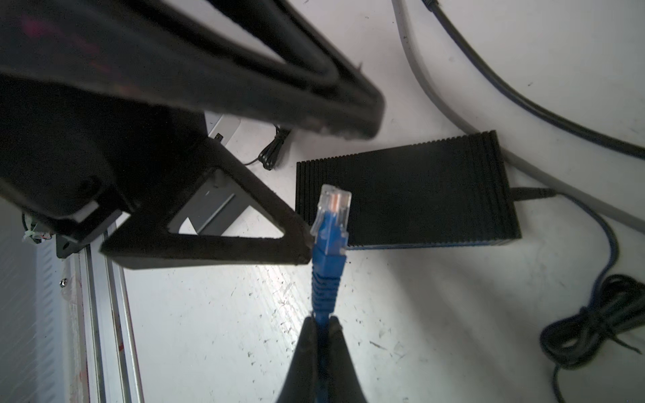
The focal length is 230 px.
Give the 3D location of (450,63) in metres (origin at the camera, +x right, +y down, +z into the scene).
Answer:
(0.112, -0.109, 0.196)

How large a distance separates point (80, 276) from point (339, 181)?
332 millimetres

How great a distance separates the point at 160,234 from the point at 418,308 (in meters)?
0.156

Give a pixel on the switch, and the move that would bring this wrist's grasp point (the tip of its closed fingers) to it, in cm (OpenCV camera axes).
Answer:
(419, 188), offset (6.6, -5.6, 5.6)

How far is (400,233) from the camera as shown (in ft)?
0.483

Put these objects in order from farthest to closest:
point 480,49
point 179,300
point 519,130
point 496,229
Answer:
point 179,300, point 480,49, point 519,130, point 496,229

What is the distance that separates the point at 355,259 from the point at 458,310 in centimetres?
7.4

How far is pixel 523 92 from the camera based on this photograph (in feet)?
0.562

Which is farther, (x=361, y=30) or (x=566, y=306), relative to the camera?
(x=361, y=30)

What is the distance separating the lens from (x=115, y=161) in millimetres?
76

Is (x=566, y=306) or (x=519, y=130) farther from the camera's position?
(x=519, y=130)

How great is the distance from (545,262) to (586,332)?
41mm

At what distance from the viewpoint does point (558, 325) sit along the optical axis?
11.5 cm

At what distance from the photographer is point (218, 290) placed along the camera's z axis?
0.683 ft

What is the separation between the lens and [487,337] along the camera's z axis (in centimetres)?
13.9

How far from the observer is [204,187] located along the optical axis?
10.7cm

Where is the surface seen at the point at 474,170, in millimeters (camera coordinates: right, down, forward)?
(97, -16, 143)

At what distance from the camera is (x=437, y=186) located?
0.483 ft
